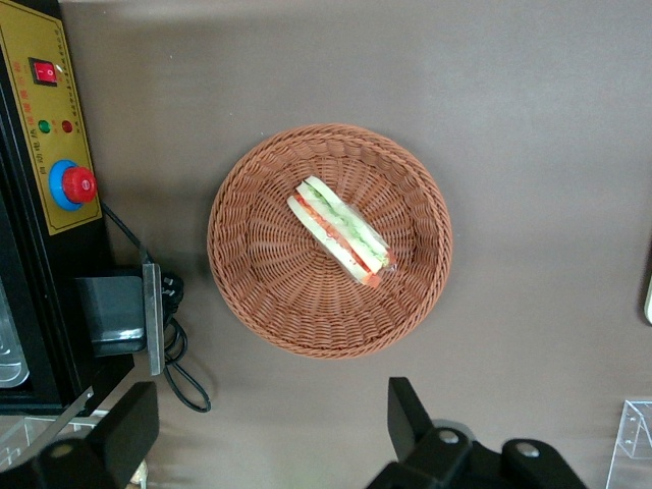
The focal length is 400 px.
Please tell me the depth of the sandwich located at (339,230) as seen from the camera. 42 centimeters from the camera.
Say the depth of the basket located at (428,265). Depth: 48 centimeters.
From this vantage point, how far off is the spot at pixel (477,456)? The depth is 10 centimeters.
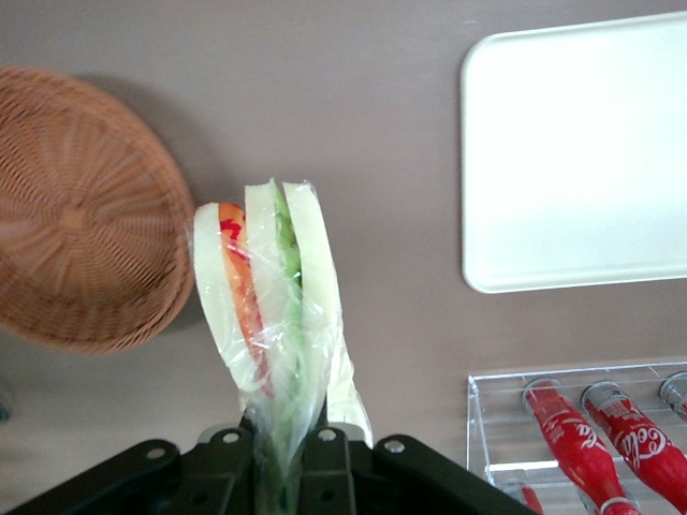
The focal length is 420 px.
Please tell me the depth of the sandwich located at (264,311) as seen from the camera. 14 centimeters from the camera.
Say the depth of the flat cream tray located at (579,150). Depth: 42 centimeters.
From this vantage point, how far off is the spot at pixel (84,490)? The depth is 9 centimeters.
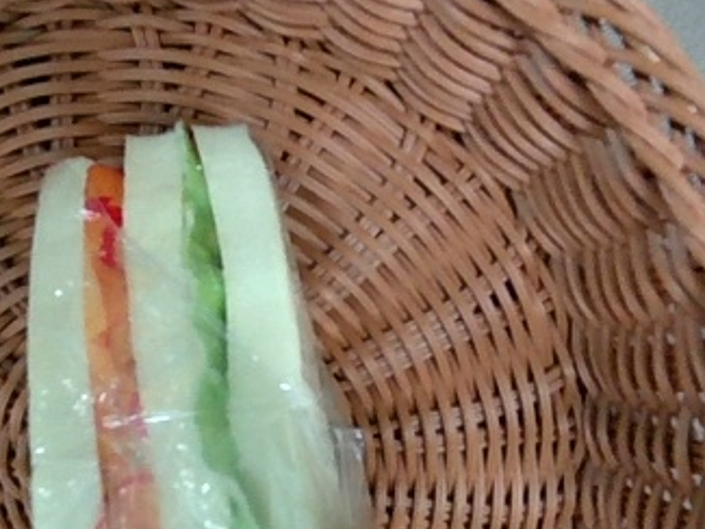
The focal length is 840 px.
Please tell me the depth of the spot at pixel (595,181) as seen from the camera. 17 centimeters from the camera.
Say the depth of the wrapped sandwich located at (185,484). Depth: 13 centimeters.
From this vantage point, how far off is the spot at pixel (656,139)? The depth is 15 centimeters.
